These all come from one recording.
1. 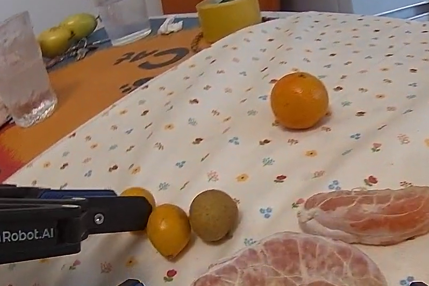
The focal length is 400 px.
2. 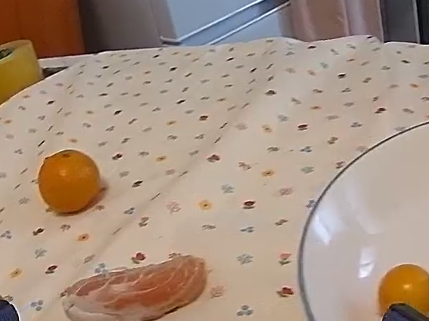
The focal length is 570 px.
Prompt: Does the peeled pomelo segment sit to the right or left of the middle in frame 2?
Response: left

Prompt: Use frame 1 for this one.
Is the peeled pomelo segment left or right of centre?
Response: right

